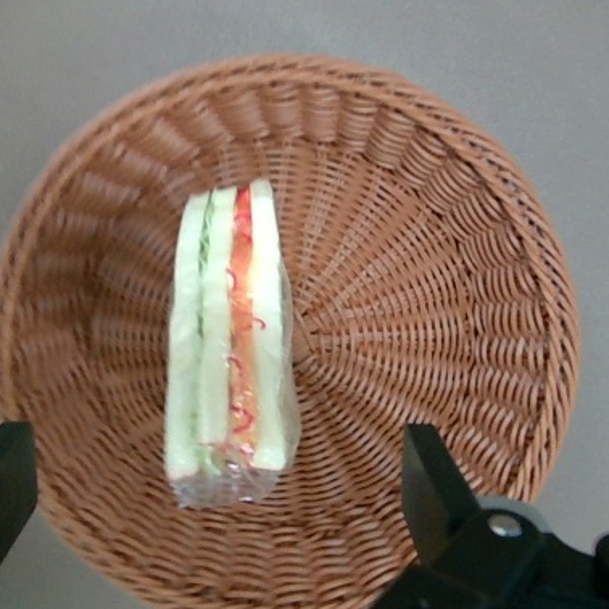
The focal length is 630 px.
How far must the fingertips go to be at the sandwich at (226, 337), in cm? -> Around 10.1 cm, I'd say.
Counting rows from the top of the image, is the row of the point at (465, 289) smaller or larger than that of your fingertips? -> The row number is smaller for the point at (465, 289).
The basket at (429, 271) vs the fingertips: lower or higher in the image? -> In the image, the basket at (429, 271) appears higher than the fingertips.
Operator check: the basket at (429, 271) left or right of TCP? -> I'm going with right.
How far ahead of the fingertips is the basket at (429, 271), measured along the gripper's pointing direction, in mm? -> Close to 182 mm.
